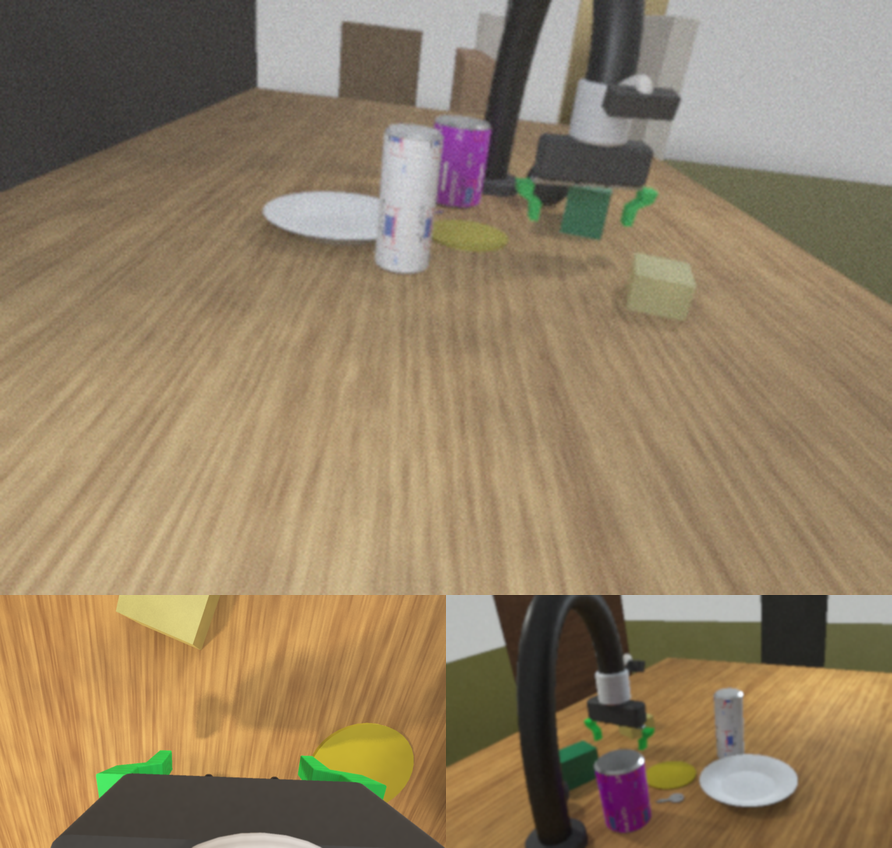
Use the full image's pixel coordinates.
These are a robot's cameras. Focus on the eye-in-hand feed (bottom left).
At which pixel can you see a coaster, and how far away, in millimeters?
[369,755], 170 millimeters

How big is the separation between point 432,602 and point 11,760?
41.8cm

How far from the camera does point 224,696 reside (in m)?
0.165

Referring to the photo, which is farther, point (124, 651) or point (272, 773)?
point (272, 773)

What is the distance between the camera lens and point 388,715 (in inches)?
6.41

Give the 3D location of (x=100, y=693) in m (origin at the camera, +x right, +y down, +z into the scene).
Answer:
(-0.116, -0.027, 0.169)

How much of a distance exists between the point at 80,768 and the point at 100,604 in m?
0.163

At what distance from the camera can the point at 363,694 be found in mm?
159

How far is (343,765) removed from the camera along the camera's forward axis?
0.570 feet

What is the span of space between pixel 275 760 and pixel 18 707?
0.260 metres

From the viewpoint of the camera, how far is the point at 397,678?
154 mm

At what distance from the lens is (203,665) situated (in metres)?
0.158

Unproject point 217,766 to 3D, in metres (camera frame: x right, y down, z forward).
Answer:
(-0.006, 0.047, 0.185)

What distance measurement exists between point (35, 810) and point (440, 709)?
434 mm

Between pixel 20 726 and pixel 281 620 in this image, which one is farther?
pixel 20 726

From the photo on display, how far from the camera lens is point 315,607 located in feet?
0.467

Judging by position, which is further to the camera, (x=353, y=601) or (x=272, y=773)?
(x=272, y=773)

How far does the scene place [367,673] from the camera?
0.505 feet
